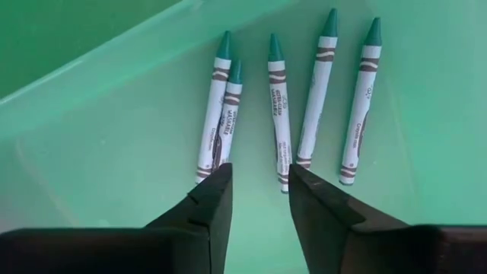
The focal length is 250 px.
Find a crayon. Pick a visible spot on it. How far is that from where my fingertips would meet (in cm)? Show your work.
Where the fingertips would meet: pixel (265, 177), depth ~ 10.9 cm
Crayon: pixel (373, 46), depth ~ 12.0 cm
Forward = object depth - fingertip depth = 12.0 - 10.9 = 1.1 cm
Right of the fingertips ~ 5.4 cm
Down from the fingertips ~ -6.2 cm
Distance = sqrt(forward**2 + right**2 + down**2) = sqrt(1.1**2 + 5.4**2 + (-6.2)**2) = 8.3 cm
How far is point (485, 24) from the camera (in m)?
0.115
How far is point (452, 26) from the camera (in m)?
0.117
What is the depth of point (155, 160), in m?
0.160
